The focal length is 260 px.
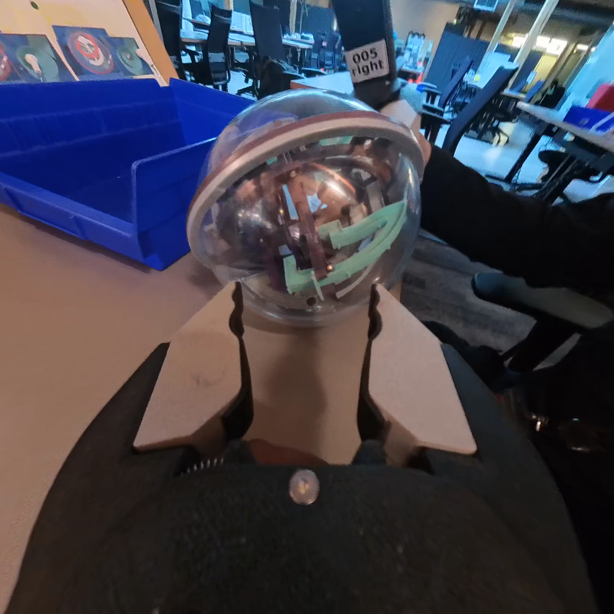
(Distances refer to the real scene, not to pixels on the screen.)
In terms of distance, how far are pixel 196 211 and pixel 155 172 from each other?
10.7 cm

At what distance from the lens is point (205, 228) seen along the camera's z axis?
0.13 meters

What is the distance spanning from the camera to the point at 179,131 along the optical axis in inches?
16.87

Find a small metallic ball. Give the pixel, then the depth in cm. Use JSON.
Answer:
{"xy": [329, 266], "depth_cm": 13.1}

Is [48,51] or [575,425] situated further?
[48,51]

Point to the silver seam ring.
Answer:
[261, 150]

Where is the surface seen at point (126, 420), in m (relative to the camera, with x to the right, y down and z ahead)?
(-0.046, 0.029, 0.065)

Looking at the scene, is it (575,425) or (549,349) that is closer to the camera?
(575,425)

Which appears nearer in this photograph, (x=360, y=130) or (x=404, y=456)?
(x=404, y=456)

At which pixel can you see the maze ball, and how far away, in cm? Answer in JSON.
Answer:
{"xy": [304, 209], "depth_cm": 12.1}

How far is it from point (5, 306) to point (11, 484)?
140mm

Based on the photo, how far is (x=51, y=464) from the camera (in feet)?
0.46

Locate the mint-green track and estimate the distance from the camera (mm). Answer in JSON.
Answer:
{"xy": [368, 257], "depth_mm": 136}

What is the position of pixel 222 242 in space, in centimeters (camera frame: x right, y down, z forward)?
(-4.2, -3.3, 13.0)

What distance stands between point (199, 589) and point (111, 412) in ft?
0.16

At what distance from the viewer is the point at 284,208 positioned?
0.12 meters

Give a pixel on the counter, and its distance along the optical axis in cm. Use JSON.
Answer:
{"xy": [66, 315], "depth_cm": 20.1}

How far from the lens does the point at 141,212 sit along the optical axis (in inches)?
7.65

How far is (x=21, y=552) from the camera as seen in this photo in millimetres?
116

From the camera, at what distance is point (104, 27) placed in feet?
1.15

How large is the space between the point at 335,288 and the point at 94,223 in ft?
0.68

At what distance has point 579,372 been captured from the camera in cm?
27.8
